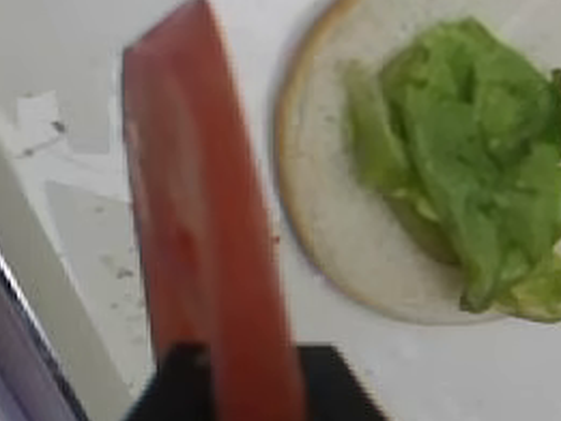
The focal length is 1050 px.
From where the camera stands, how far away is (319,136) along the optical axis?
243 millimetres

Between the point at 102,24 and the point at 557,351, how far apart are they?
0.154 metres

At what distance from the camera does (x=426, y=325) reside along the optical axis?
10.48 inches

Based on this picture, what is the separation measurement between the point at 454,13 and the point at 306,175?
50 mm

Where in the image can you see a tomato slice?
[203,175]

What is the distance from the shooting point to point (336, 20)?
238mm

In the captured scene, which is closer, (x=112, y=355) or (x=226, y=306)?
(x=226, y=306)

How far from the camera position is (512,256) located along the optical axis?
0.248m

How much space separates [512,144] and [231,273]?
16.0 centimetres

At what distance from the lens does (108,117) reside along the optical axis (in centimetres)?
24.1

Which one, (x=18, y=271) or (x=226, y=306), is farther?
(x=18, y=271)

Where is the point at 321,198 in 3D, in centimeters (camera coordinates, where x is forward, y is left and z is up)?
(24.8, -1.0, 0.3)

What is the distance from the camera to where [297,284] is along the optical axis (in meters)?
0.267

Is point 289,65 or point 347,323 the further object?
point 347,323

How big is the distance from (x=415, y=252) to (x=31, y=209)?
0.303 ft

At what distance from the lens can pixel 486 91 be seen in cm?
24.0

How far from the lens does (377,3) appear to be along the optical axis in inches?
9.30

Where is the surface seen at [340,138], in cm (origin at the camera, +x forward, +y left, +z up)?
(24.3, -1.4, 1.7)
